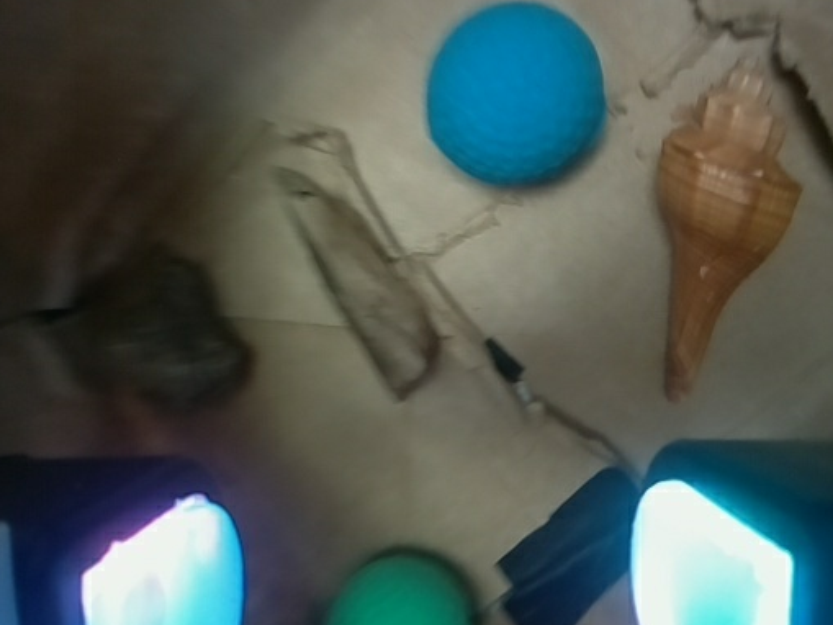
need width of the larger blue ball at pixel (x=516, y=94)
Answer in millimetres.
39
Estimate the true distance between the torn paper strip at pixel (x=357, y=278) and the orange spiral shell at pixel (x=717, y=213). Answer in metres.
0.083
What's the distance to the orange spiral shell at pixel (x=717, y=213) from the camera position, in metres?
0.117
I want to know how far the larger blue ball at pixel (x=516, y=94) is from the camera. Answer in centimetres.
11.2
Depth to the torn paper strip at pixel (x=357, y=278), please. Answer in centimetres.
13.0
